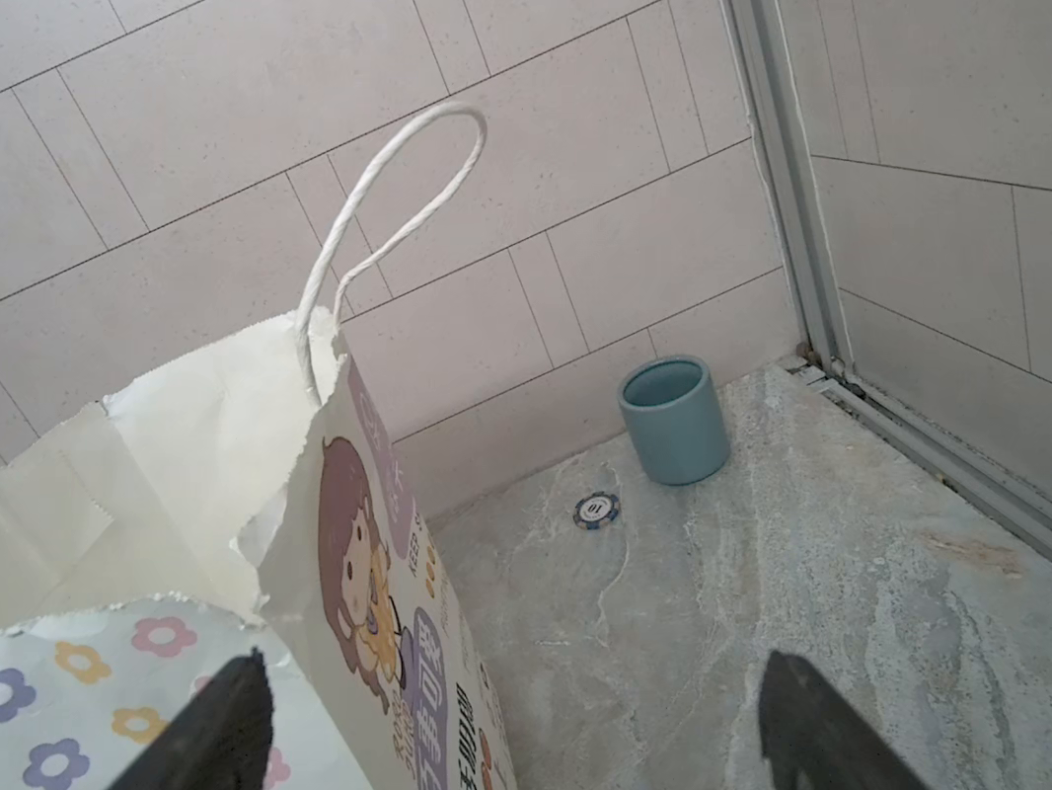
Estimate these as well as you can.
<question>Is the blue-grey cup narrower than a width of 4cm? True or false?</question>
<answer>false</answer>
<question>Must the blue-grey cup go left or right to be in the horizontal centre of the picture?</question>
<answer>left</answer>
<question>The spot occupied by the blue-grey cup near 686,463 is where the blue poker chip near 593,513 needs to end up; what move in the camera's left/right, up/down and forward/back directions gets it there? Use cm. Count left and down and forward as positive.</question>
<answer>(-7.0, -4.3, -2.6)</answer>
